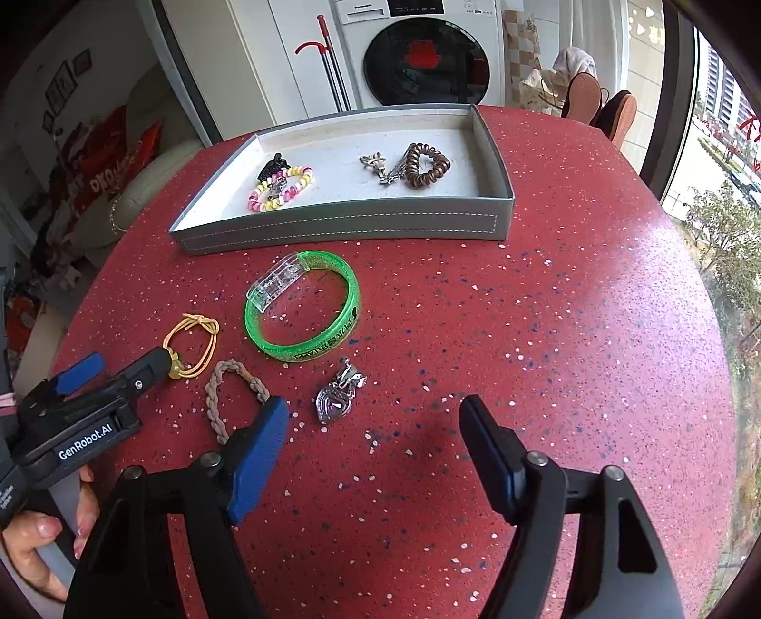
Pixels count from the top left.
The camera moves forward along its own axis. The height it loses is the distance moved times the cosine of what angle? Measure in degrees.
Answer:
35°
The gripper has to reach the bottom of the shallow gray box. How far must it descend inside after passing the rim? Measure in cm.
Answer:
3.1 cm
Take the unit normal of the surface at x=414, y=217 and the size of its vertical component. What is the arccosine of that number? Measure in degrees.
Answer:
88°
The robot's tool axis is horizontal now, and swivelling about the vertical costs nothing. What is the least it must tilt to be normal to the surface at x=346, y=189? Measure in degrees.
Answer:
90°
